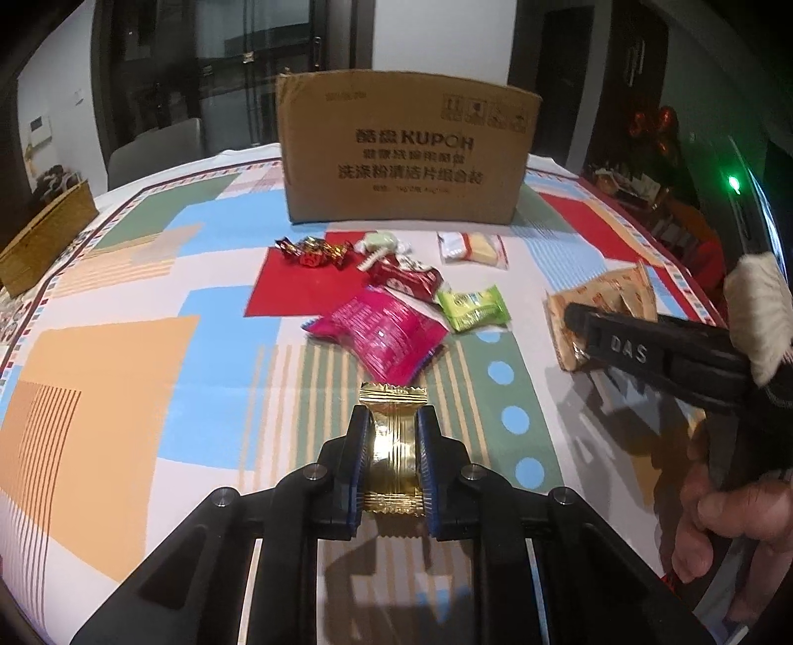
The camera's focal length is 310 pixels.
Input: Benchmarked against the pale green candy, is the gold-wrapped snack farther or closer from the viewer's standpoint?
Output: closer
Input: In comparison to the gold-wrapped snack, how is the open cardboard box seen at x=407, y=148 placed relative to the camera: farther or closer?
Output: farther
Input: Starting at the green packet seen at x=474, y=307 in the picture, would you move down or up to reach the gold-wrapped snack?
Output: down
Input: The green packet seen at x=474, y=307 doesn't move. Which direction in the frame, up or down, does the open cardboard box seen at x=407, y=148 have to travel to reach it?
Output: down
Input: Which way does the red packet seen at x=404, y=277 have to go in the picture to reach the gold-wrapped snack? Up or down?
Output: down
Input: What is the camera-frame offset (left/right, up/down, forward/back) of the pale green candy seen at x=379, y=242 relative to the pink packet seen at x=387, y=332? Roughly is fine.
Output: left 8 mm, up 73 mm, forward 87 mm
